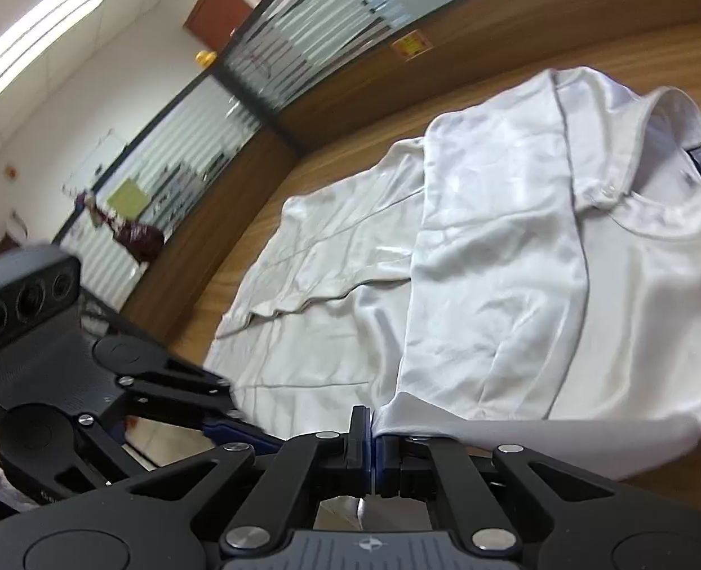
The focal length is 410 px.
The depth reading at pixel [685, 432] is 13 cm.
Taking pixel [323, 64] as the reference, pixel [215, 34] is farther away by 262 cm.
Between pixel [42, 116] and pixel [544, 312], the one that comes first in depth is pixel [544, 312].
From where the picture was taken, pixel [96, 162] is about 311 cm away.
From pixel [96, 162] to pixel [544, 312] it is 389 cm.
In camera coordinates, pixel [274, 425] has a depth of 39 cm.
